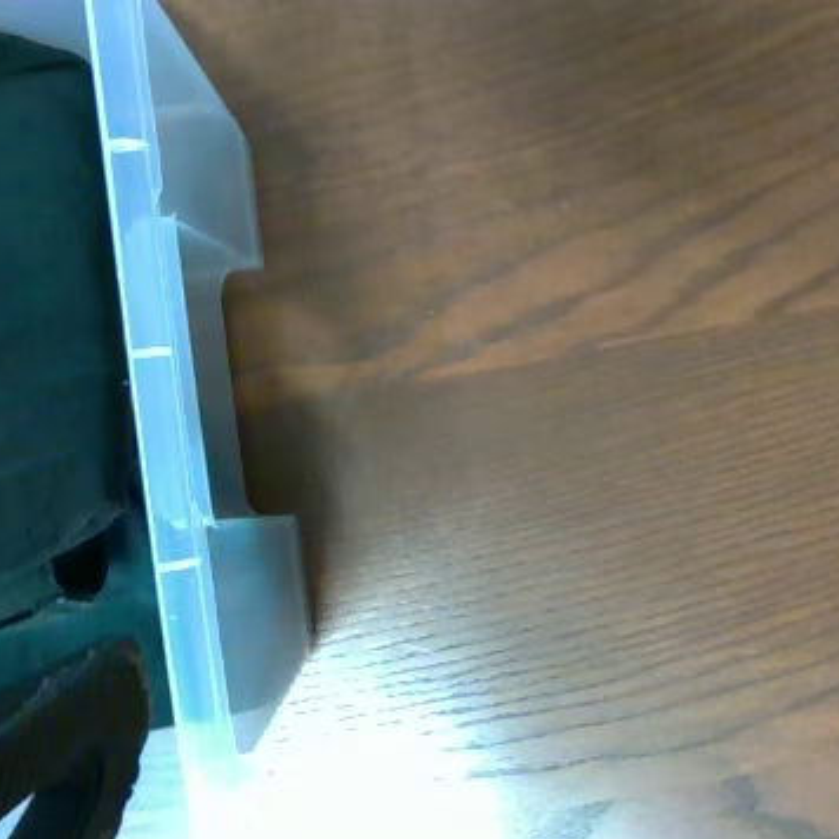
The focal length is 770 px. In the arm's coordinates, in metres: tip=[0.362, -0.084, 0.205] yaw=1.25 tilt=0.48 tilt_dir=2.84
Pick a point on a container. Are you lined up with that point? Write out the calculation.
Container: pixel (161, 472)
Where the gripper would land: (527, 536)
Offset right in the image ≈ -0.088 m
Offset up in the image ≈ 0.027 m
Image right, in the arm's axes = (cos(yaw), sin(yaw)) = (cos(1.25), sin(1.25)) = (0.315, 0.949)
Image up, in the arm's axes = (-sin(yaw), cos(yaw)) = (-0.949, 0.315)
Move = offset right × image right + offset up × image up = -0.088 × (0.315, 0.949) + 0.027 × (-0.949, 0.315) = (-0.053, -0.075) m
Goal = tip + move = (0.362, -0.084) + (-0.053, -0.075) = (0.309, -0.159) m
Distance to move = √((-0.053)² + (-0.075)²) = 0.092 m
Lined up (within 0.02 m)? 0.092 ≥ 0.02, so no
